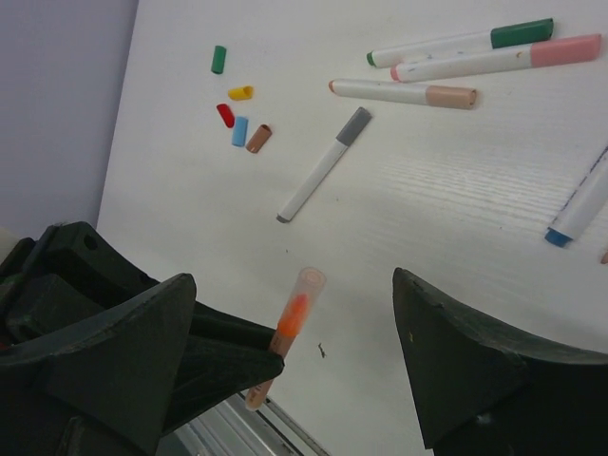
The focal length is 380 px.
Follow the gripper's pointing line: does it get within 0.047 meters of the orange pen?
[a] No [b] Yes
[b] Yes
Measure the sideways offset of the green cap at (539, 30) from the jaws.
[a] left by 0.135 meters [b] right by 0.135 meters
[b] right by 0.135 meters
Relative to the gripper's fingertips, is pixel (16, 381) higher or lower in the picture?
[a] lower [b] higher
[a] lower
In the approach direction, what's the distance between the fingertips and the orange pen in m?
0.019 meters
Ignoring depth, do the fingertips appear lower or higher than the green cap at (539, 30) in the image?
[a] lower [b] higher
[a] lower
